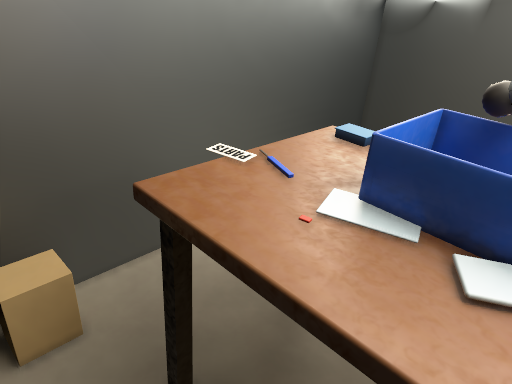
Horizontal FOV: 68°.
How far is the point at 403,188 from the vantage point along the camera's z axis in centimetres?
83.4

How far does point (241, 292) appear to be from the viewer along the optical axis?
1732mm

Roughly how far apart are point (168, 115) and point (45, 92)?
0.514 meters

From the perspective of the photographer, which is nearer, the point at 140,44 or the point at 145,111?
the point at 140,44

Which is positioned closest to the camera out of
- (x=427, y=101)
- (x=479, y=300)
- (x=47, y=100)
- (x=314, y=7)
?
(x=479, y=300)

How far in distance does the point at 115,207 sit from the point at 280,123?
1.084 m

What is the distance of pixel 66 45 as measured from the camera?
1.310m

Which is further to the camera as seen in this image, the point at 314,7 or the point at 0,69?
the point at 314,7

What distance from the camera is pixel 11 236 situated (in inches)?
55.96

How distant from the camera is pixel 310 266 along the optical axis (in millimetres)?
693

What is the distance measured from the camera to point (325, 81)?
2.452 m

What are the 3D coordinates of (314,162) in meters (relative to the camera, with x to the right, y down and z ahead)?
(0.173, -0.087, 1.130)

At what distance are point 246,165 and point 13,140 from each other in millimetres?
840

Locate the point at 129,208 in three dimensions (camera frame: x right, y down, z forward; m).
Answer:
(-0.579, 0.075, 1.749)

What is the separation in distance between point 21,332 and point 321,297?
3.750ft

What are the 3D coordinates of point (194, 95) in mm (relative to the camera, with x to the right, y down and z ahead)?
(-284, -446, 1768)

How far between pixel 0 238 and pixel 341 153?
125.3 centimetres

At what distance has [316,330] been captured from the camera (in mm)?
600

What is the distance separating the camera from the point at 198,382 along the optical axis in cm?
132.2

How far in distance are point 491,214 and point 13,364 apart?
60.25 inches

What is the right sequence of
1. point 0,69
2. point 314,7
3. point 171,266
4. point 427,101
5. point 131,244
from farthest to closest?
point 427,101 > point 314,7 > point 131,244 > point 0,69 > point 171,266

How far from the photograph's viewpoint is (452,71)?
2.427 metres

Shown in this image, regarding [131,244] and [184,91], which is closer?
[184,91]
